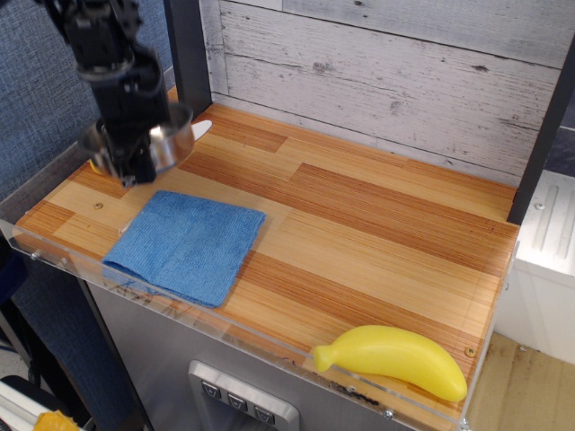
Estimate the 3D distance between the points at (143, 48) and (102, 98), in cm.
4.5
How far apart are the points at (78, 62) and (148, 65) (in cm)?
4.5
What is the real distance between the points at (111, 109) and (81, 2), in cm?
7.2
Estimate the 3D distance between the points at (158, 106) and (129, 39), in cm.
5.2
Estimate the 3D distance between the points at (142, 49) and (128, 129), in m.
0.057
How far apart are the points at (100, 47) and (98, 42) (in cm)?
0.3
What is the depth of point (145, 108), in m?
0.390
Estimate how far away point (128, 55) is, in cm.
37.5
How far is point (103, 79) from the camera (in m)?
0.360
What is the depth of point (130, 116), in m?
0.393
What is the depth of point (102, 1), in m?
0.356
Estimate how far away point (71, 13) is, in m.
0.347
